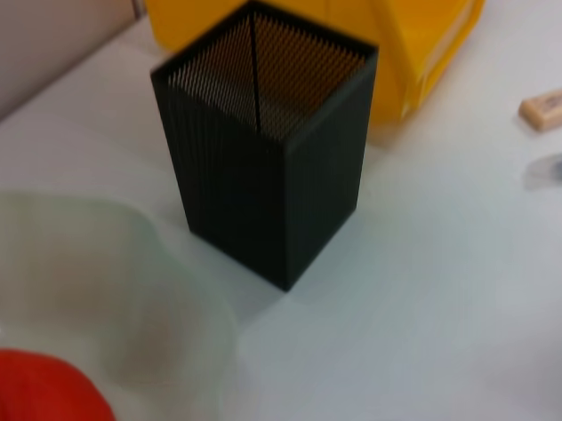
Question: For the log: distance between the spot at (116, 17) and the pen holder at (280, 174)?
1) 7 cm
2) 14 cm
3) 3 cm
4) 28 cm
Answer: 4

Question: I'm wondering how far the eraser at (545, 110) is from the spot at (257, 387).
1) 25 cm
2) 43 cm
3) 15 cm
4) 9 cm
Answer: 1

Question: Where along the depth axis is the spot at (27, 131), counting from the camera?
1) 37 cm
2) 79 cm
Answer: 1

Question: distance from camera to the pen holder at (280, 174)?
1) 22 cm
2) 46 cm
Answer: 1

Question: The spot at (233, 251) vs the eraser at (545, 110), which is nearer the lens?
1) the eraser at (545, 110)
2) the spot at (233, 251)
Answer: 2

